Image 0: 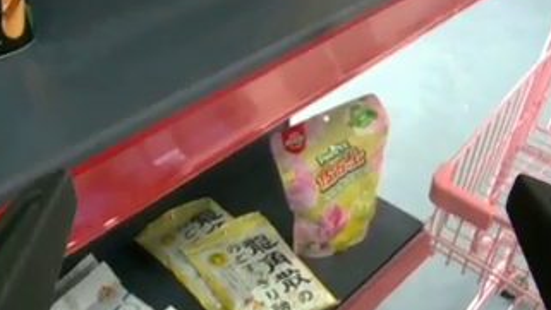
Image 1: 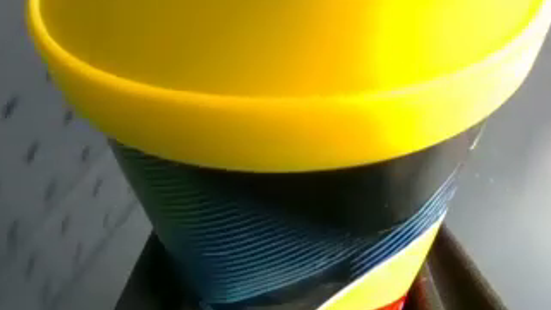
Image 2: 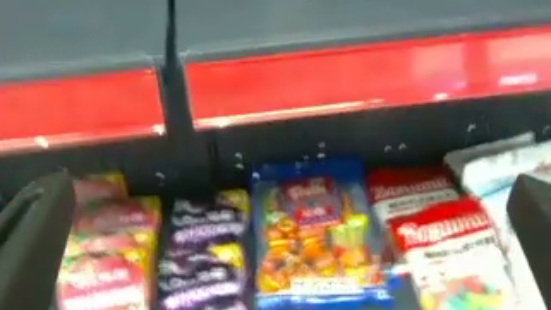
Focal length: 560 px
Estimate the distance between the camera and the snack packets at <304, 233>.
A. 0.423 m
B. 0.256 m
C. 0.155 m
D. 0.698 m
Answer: D
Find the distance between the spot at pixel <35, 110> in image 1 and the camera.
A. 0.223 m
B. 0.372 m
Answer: A
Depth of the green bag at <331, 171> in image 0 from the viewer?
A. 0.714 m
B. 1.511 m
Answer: A
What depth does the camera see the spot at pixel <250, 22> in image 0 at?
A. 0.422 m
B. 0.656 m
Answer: A
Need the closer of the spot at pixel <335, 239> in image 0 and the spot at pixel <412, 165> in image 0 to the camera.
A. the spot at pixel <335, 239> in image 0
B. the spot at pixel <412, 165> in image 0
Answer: A
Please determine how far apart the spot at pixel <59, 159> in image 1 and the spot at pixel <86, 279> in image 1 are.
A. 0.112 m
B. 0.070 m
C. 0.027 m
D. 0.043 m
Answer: B
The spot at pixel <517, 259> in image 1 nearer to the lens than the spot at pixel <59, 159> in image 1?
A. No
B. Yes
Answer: A
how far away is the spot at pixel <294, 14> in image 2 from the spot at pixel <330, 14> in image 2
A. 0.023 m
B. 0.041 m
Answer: A
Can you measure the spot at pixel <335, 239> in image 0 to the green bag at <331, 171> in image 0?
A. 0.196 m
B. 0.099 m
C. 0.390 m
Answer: B
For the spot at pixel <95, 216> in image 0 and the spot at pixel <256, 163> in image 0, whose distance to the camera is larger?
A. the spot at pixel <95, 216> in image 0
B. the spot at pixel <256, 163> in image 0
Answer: B
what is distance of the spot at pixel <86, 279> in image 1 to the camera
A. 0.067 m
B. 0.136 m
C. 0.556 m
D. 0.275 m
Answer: D
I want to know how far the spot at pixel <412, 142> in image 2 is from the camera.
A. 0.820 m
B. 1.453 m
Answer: A
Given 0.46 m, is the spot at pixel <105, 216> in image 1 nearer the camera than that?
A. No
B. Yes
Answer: B
